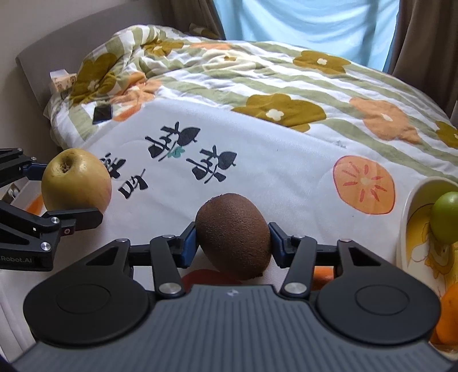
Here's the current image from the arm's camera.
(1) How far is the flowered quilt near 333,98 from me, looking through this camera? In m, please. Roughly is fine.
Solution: 0.65 metres
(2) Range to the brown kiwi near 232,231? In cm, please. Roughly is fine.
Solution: 12 centimetres
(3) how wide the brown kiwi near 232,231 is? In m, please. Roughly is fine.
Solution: 0.04 metres
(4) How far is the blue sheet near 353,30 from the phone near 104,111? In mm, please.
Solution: 1485 millimetres
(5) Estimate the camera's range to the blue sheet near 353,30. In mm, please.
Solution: 963 millimetres
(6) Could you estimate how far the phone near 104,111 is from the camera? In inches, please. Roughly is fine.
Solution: 28 inches
